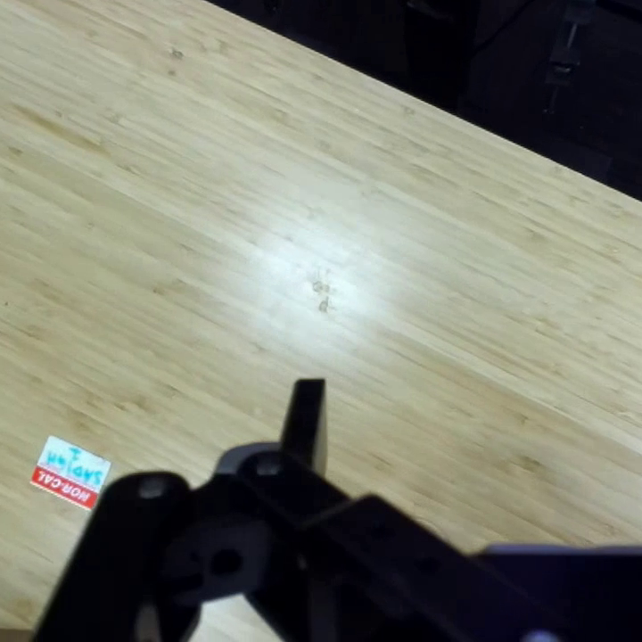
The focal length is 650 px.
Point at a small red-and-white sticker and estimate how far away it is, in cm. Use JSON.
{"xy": [70, 471], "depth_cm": 46.8}
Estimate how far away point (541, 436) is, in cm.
43.8
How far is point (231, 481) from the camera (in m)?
0.114
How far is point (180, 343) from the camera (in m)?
0.463
